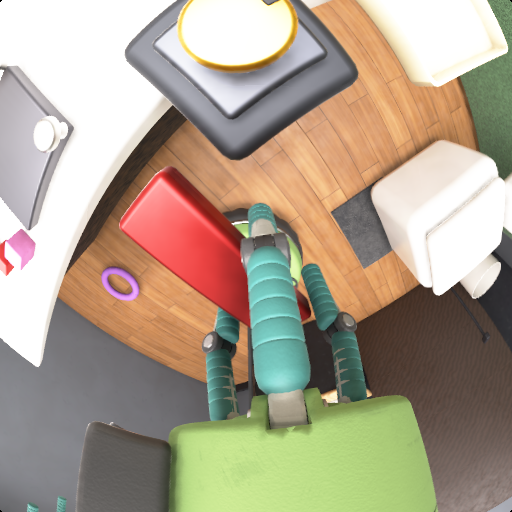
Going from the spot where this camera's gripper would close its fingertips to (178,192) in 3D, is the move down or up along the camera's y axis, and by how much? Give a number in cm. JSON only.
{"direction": "up", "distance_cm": 3.2}

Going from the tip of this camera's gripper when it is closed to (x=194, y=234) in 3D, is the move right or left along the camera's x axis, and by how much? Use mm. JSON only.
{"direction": "left", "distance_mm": 33}

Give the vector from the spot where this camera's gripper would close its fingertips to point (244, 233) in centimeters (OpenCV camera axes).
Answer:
(-5.6, -10.1, 76.4)

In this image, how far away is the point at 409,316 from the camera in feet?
4.55

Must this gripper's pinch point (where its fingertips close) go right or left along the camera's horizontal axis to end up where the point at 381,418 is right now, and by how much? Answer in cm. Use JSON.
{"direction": "right", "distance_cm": 1.8}

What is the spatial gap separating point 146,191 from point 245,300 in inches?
2.73

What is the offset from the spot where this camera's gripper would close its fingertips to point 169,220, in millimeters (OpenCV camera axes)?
(-42, -22, -52)

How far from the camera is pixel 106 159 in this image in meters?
0.15

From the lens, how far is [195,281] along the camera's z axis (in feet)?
0.33

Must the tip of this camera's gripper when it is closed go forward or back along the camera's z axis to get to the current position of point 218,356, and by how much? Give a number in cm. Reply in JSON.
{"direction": "back", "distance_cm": 2.9}

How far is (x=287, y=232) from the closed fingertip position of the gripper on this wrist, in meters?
0.89

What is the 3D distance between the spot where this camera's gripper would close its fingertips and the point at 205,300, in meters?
1.40

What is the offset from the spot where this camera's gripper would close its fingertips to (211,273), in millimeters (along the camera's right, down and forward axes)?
(-28, 0, -35)

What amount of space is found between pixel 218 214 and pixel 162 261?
0.03 m

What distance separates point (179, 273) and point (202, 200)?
1.41 inches

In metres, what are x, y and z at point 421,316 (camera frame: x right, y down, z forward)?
(1.295, 0.473, 1.310)

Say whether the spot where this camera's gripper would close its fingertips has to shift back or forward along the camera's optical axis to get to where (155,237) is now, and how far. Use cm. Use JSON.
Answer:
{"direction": "back", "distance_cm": 4.8}

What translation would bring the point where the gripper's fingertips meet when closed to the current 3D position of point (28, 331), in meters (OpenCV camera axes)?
(-0.620, 0.195, 0.193)

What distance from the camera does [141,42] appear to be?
7.0 centimetres

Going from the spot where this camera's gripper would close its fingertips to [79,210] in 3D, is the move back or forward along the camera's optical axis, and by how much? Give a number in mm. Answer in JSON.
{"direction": "forward", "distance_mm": 38}
